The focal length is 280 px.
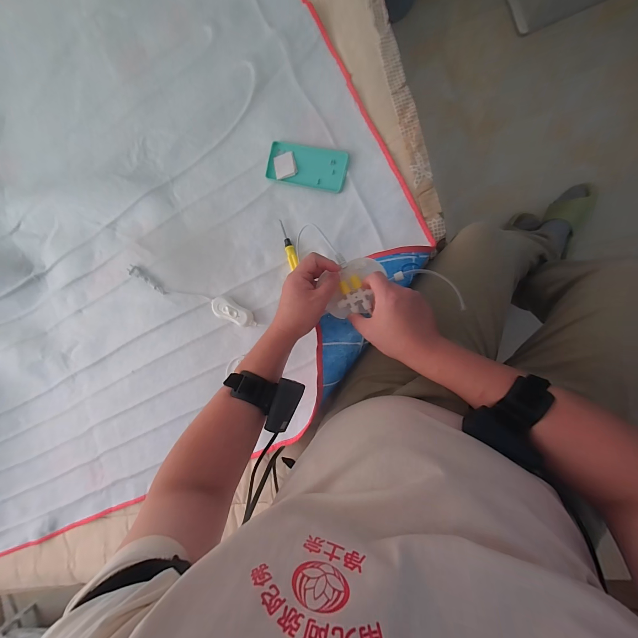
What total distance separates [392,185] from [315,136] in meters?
0.19

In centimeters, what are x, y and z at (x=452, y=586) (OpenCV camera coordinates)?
(8.6, 17.2, 17.9)

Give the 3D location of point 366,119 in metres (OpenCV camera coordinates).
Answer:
(0.088, -0.367, 0.512)

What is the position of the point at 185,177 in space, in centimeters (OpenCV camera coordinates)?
(-29.8, -31.7, 62.3)

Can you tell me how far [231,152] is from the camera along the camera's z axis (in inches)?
23.54

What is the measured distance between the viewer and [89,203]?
680 mm

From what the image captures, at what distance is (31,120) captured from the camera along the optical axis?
2.350ft

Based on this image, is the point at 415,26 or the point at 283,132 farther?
the point at 415,26

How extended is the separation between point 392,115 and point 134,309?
2.242 ft

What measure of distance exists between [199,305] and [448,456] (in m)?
0.55

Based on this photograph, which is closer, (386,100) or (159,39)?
(386,100)

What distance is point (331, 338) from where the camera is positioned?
443 mm

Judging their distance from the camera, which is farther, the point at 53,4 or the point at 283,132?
the point at 53,4

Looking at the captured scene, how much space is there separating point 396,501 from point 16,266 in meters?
1.08

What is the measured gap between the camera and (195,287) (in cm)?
62.4

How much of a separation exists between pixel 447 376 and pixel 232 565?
27.3 centimetres

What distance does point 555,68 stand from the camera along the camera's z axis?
0.81m

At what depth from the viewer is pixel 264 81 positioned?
0.56m

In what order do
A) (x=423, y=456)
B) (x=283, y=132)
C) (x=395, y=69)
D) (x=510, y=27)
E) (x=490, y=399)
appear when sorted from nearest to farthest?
(x=423, y=456)
(x=490, y=399)
(x=395, y=69)
(x=283, y=132)
(x=510, y=27)

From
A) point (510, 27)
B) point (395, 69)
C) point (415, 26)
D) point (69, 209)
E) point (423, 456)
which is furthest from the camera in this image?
point (415, 26)

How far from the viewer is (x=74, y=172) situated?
0.69 metres

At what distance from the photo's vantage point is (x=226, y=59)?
1.886ft

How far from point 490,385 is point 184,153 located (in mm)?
726
